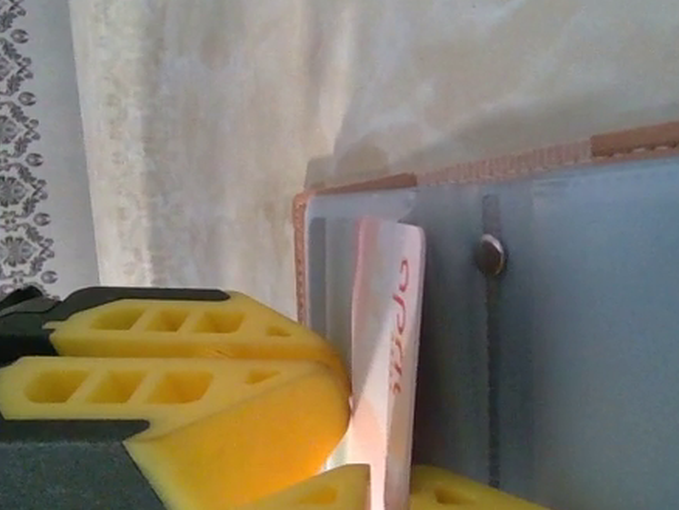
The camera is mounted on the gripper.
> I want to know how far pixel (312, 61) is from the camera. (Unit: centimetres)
15.5 cm
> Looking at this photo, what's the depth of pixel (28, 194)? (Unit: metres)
0.627 m
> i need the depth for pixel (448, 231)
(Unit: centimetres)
10.3 cm
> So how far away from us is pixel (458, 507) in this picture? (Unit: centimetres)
7.4 cm
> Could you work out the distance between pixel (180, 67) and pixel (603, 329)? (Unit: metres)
0.233 m
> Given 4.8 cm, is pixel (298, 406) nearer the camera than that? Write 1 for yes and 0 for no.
0
